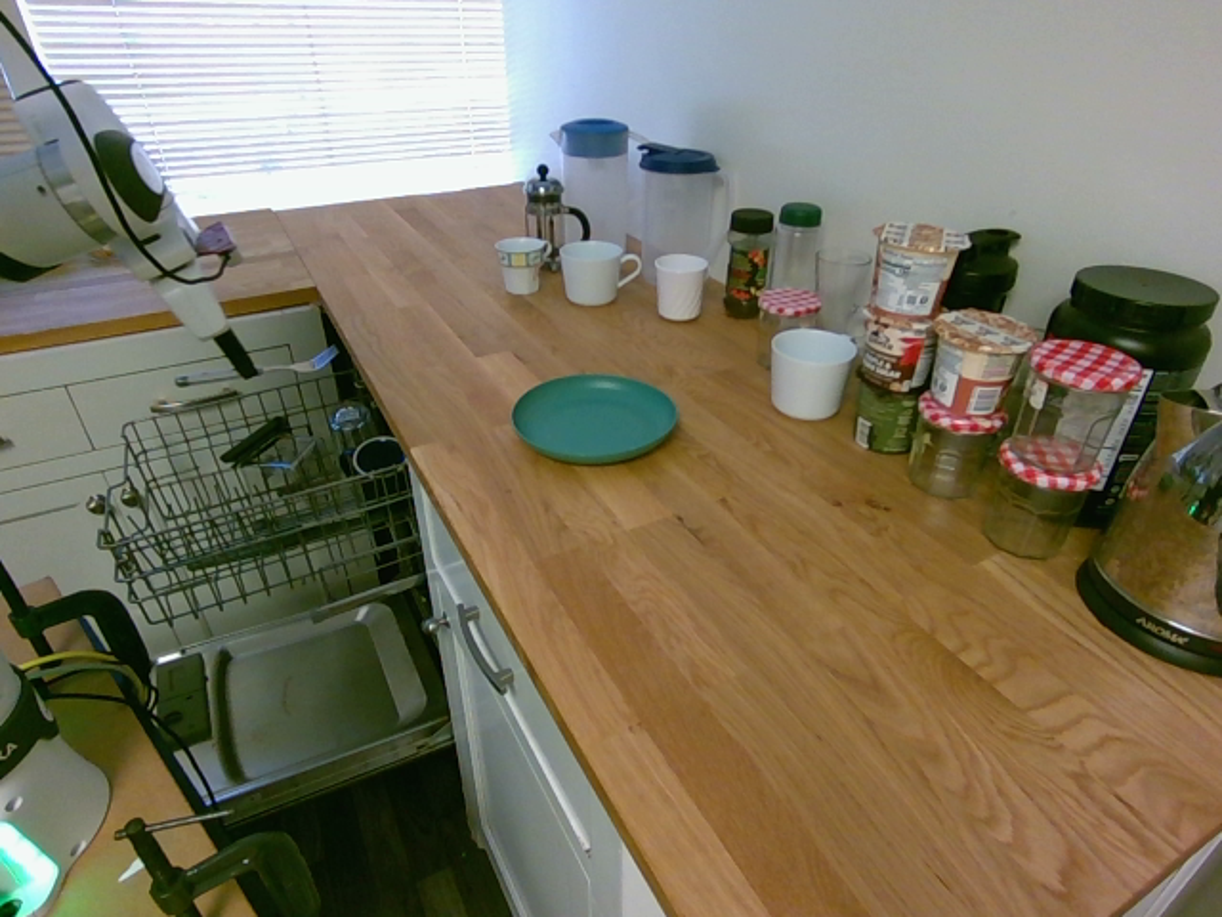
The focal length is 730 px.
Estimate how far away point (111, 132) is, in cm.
69.7
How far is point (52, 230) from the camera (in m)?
0.677
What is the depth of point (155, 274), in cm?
77.5
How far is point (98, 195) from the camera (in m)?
0.676
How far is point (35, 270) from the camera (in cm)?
70.6
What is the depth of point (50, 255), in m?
0.696
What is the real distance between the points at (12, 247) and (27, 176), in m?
0.066
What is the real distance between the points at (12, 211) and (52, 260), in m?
0.055
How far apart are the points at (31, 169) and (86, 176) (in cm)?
4.6
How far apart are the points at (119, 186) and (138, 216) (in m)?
0.032
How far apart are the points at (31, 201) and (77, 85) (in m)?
0.141
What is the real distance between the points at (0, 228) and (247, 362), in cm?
30.6
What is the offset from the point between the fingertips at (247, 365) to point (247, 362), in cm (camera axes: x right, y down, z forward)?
0.7, -0.3, -1.4
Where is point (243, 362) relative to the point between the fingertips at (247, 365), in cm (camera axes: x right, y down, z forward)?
0.3, -0.3, -1.7
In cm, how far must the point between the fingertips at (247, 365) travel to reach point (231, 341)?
5.0
